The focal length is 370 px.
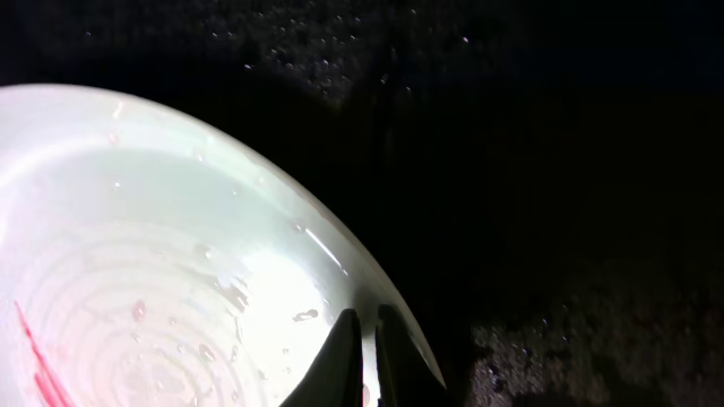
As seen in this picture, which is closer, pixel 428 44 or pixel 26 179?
pixel 428 44

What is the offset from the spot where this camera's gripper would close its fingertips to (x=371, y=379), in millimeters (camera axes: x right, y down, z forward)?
(4, 14, 6)

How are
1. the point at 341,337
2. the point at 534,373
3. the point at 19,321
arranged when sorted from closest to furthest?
the point at 341,337 < the point at 534,373 < the point at 19,321

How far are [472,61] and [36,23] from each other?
11.6cm

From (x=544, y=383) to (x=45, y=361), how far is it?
0.525ft

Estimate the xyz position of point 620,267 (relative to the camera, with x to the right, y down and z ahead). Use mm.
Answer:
(62, 16, 87)

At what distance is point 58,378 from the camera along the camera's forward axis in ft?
0.41

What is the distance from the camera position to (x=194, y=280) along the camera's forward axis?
107 millimetres

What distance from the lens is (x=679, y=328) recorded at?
0.09 m

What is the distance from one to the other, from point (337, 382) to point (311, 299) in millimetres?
44

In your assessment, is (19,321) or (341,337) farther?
(19,321)

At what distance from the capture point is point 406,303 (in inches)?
3.86

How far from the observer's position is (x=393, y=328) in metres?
0.08

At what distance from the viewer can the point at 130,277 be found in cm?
11.1

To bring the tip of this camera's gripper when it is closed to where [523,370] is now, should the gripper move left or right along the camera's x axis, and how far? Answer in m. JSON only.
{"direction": "right", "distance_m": 0.044}

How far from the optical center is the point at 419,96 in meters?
0.09

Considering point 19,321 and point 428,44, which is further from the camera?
point 19,321

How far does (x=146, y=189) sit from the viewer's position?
0.339ft

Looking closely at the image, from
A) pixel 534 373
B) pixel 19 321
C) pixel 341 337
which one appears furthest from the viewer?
pixel 19 321

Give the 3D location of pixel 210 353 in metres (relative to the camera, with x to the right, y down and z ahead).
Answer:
(-0.046, 0.047, 0.113)

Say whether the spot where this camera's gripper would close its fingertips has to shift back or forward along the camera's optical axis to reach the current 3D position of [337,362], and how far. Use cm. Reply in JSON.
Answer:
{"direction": "back", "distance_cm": 2.9}

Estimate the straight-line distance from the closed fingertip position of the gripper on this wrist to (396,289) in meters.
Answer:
0.02

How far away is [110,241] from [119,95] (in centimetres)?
4.3

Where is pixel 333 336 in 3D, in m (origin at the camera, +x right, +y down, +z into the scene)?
(-0.005, 0.028, 0.077)

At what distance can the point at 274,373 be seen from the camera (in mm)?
110

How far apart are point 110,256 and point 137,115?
4.5cm

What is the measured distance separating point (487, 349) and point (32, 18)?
0.15 metres
